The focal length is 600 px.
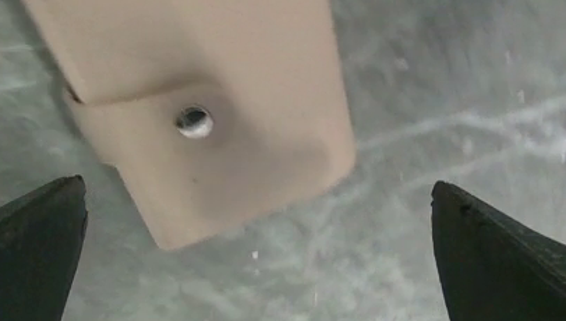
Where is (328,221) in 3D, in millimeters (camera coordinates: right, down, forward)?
(19, 25, 253)

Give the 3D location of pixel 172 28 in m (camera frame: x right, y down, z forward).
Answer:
(-0.028, -0.033, 0.150)

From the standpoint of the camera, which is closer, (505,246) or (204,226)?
(505,246)

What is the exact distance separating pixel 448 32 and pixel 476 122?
0.048 metres

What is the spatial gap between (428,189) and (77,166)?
0.144 m

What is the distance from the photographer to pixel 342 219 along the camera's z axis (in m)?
0.256

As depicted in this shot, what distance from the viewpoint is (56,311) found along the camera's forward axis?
5.34 inches

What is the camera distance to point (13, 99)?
0.579 feet

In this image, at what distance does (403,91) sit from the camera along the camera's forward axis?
221 millimetres

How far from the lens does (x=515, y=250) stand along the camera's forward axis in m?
0.099

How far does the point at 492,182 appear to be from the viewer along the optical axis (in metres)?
0.271

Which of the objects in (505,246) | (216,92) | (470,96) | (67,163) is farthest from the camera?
(470,96)

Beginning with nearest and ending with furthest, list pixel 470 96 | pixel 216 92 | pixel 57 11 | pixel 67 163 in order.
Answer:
pixel 57 11
pixel 216 92
pixel 67 163
pixel 470 96

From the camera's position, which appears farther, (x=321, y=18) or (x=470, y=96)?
(x=470, y=96)

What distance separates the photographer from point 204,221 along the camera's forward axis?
19.7cm

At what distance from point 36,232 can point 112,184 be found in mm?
87

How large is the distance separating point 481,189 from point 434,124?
0.053 metres

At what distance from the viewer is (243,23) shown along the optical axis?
15.7 cm

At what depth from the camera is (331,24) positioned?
0.173 meters

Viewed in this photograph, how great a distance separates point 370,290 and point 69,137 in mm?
167

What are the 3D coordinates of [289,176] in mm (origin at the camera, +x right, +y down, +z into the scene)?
(2, 5, 194)

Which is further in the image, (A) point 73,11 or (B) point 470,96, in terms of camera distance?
(B) point 470,96

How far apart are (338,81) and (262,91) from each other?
0.027 metres
